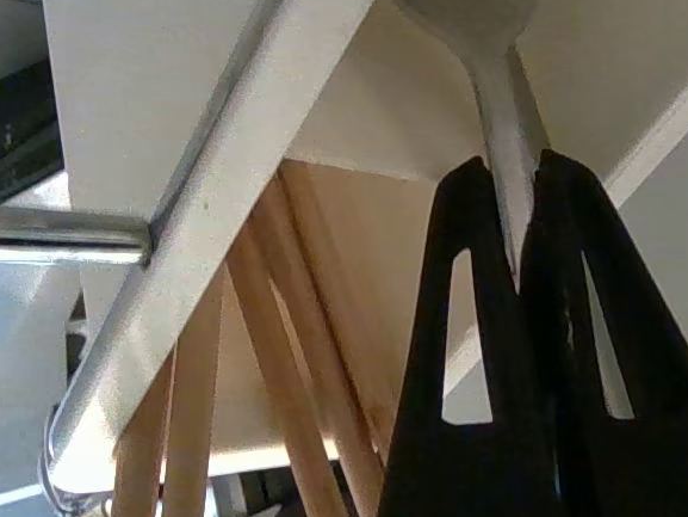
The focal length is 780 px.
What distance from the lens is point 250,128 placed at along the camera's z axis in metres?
0.103

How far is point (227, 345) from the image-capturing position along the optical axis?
0.581 feet

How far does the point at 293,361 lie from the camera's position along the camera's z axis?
0.171 meters

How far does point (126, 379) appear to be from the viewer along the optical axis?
0.448 feet

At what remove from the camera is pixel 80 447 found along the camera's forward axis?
0.490 ft

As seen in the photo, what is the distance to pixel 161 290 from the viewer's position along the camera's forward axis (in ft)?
0.405

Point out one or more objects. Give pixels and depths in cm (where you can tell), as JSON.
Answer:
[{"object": "chopsticks", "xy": [290, 338], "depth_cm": 17.5}, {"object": "fork", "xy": [475, 17]}]

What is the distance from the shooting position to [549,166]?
118 millimetres

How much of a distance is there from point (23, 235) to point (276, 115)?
0.132 feet

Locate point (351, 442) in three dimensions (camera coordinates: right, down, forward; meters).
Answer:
(0.002, 0.039, 0.173)

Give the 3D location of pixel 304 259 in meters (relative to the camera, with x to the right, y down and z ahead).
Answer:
(-0.008, 0.000, 0.181)

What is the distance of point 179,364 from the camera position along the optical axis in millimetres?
145
